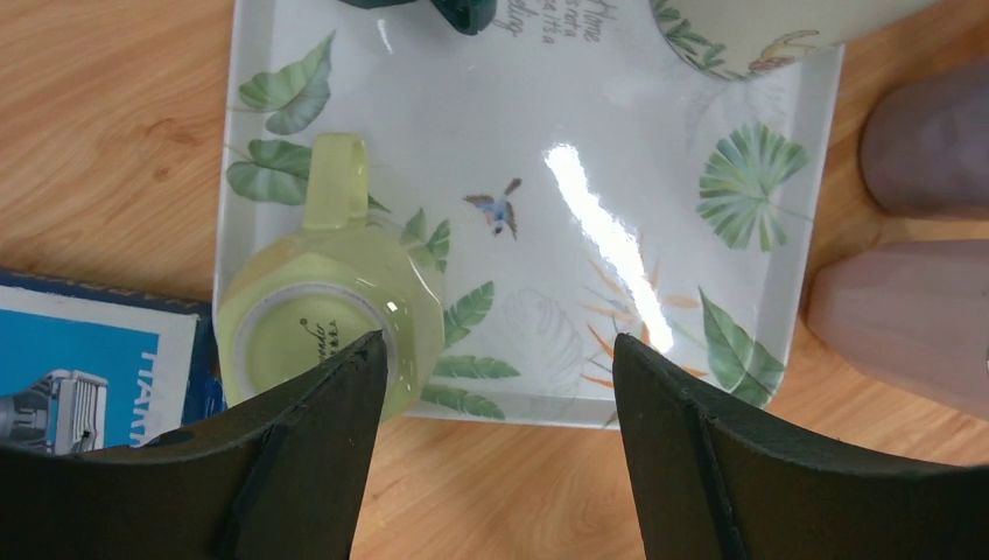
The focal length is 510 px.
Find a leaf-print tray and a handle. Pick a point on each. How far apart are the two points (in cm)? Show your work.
Leaf-print tray: at (595, 177), depth ≈ 27.2 cm
Handle: at (338, 166), depth ≈ 19.4 cm
Difference in the image plane ≈ 11.3 cm
Depth difference = 27.2 - 19.4 = 7.8 cm
Straight-line distance = √(difference in the image plane² + depth difference²) = √(11.3² + 7.8²) = 13.7 cm
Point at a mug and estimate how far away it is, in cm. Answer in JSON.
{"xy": [335, 285], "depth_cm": 13.9}
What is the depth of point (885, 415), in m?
0.326
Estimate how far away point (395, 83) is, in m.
0.250
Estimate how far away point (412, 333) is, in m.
0.151
